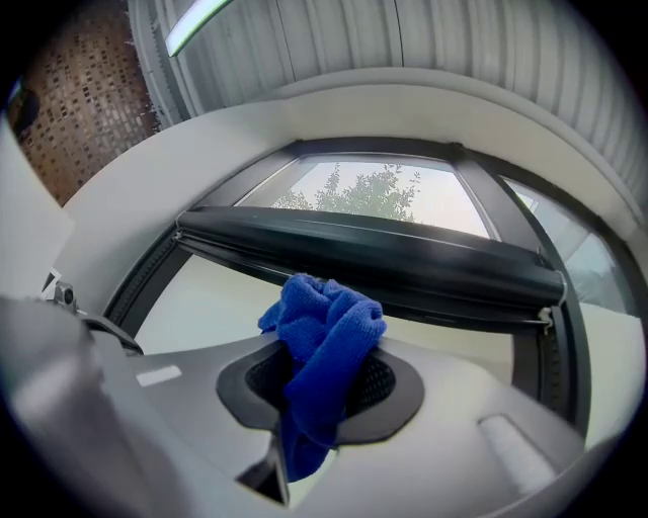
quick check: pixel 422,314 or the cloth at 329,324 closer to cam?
the cloth at 329,324

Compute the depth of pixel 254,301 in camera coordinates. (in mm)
268 mm

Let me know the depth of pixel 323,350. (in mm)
68 mm

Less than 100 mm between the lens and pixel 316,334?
yes

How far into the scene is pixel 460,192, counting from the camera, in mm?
474 mm

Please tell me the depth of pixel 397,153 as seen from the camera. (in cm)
68.4 cm

